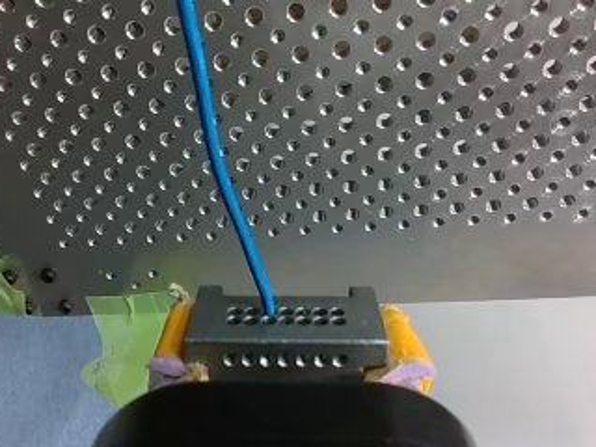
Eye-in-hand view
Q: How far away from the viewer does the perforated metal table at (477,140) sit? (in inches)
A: roughly 12.0 in
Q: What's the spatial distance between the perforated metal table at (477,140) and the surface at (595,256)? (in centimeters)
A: roughly 11.3 cm
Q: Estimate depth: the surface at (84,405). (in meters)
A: roughly 0.553 m
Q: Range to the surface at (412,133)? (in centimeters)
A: roughly 30.3 cm
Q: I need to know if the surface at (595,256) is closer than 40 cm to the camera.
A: yes
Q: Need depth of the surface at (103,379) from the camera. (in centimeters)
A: roughly 37.9 cm
